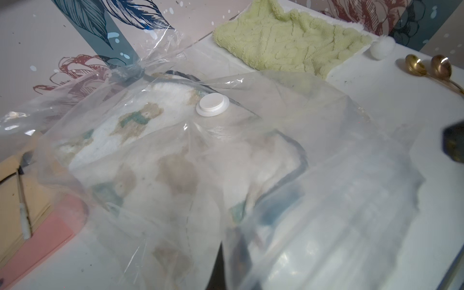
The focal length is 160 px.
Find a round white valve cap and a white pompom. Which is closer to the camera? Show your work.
Round white valve cap: pixel (213, 104), depth ≈ 23.6 cm
White pompom: pixel (382, 47), depth ≈ 38.0 cm
Depths: 23.6 < 38.0
Answer: round white valve cap
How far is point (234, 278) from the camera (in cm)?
7.8
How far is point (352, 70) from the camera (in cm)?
39.5
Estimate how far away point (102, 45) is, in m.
0.430
